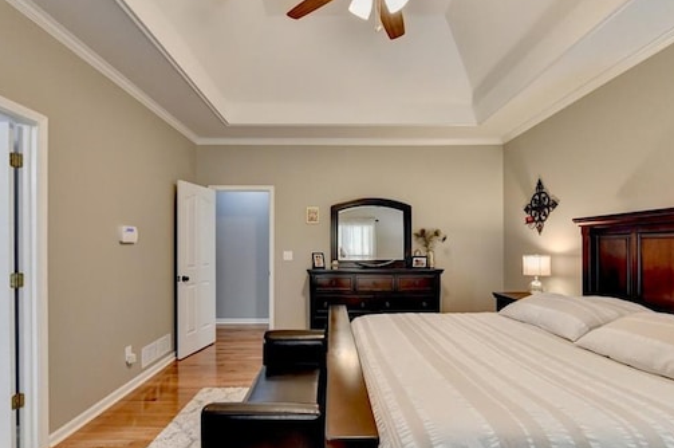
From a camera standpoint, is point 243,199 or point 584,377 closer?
point 584,377

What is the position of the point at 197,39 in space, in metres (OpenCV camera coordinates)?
(-1.22, -1.59, 3.37)

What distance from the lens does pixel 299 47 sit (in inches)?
157

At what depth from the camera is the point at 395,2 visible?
2323 millimetres

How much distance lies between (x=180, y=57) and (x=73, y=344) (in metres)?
2.33

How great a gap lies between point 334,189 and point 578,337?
3.39m

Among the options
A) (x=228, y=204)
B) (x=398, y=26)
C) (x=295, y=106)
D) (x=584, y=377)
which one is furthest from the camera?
(x=228, y=204)

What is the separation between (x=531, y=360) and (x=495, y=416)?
746 mm

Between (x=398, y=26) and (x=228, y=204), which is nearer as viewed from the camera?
(x=398, y=26)

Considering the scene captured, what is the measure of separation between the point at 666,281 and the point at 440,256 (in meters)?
2.70

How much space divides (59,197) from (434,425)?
8.57ft

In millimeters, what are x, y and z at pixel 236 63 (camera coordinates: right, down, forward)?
(-1038, -1627, 3972)

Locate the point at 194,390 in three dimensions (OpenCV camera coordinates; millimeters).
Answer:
(-1251, 1465, 3239)

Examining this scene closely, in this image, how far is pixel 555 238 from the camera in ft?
12.8

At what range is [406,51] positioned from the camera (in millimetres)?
4074

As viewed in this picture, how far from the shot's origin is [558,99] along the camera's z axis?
3.76 m

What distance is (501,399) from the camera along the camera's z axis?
135cm

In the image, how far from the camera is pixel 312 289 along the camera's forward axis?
461 cm

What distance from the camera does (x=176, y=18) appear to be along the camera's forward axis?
297 cm

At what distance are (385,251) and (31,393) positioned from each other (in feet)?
12.6

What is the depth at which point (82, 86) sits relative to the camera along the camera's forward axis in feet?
8.95

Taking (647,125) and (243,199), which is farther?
(243,199)

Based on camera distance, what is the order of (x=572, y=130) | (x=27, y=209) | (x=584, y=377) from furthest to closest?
(x=572, y=130) > (x=27, y=209) > (x=584, y=377)
